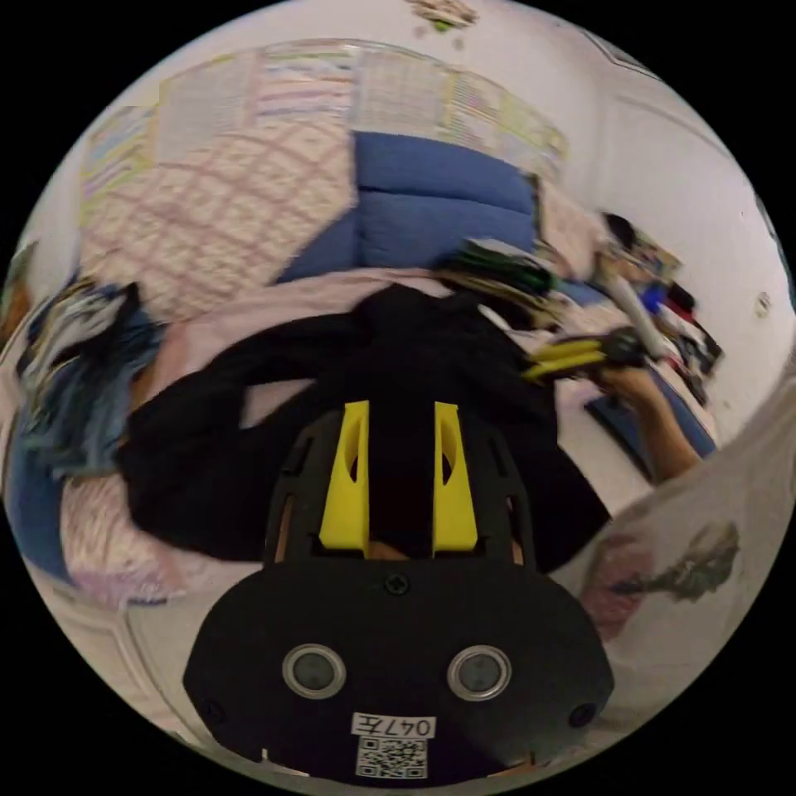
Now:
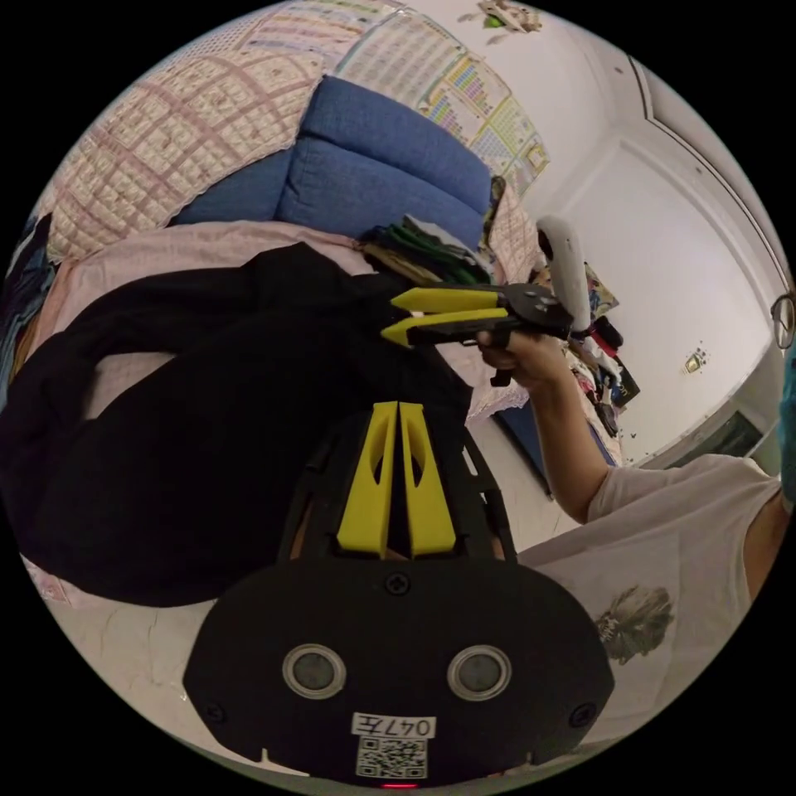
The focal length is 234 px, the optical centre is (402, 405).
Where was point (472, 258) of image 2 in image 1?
[534, 263]
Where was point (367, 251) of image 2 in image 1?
[443, 277]
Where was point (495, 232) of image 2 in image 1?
[546, 227]
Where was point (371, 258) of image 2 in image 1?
[447, 282]
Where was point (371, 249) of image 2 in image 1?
[446, 275]
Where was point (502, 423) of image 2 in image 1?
[599, 416]
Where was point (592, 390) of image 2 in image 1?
[678, 363]
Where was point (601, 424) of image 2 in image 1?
[692, 397]
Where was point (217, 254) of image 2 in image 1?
[323, 303]
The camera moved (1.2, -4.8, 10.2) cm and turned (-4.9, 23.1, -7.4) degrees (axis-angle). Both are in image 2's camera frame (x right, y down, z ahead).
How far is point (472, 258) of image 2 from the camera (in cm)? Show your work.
In image 1: (534, 263)
Lens distortion: too large to triangulate
Estimated depth ≈ 53.8 cm
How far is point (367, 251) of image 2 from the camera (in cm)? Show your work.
In image 1: (443, 277)
Lens distortion: too large to triangulate
Estimated depth ≈ 67.4 cm
